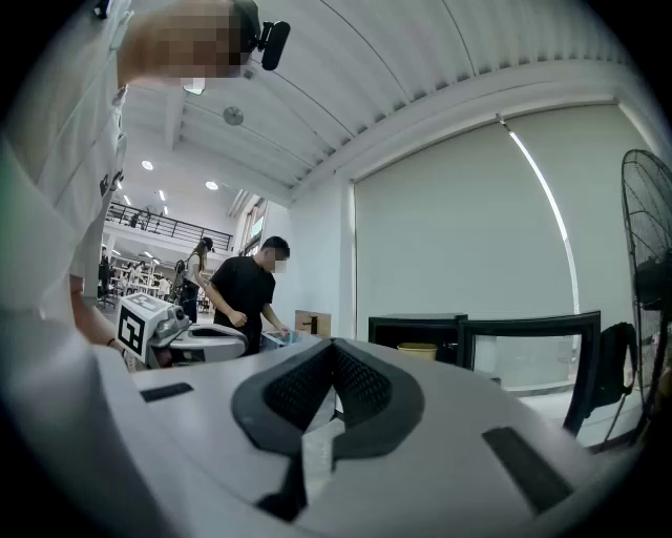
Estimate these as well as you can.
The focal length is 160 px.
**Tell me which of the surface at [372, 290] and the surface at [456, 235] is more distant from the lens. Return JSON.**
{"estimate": "surface at [372, 290]"}

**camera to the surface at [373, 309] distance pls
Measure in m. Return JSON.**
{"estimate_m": 1.39}

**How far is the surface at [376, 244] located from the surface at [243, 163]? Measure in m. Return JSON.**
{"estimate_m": 2.17}

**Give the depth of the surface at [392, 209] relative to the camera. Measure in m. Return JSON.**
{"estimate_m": 1.42}

